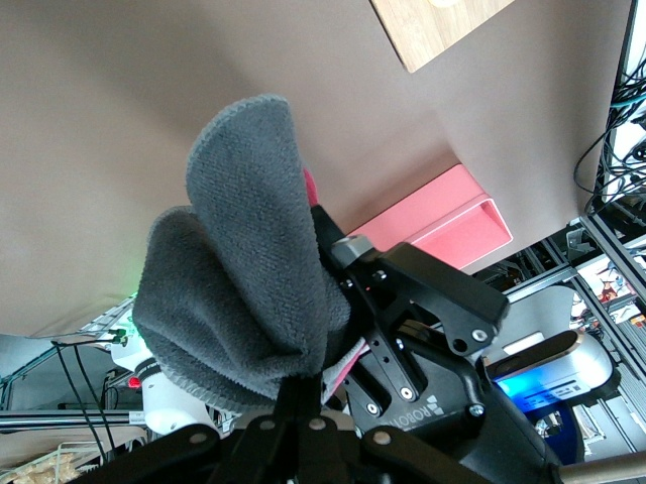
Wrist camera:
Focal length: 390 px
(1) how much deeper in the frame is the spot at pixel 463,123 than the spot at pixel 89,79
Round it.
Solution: Looks like 25 centimetres.
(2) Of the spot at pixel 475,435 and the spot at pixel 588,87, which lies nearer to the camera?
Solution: The spot at pixel 475,435 is nearer.
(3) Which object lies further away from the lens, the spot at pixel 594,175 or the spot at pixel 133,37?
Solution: The spot at pixel 594,175, I'd say.
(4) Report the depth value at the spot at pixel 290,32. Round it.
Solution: Somewhere near 45 centimetres.
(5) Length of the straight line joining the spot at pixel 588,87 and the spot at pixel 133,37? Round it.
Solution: Just about 73 centimetres.
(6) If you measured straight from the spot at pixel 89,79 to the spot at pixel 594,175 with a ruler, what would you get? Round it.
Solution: Somewhere around 110 centimetres.
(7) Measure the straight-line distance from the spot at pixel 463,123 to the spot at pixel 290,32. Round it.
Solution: 36 centimetres or so.
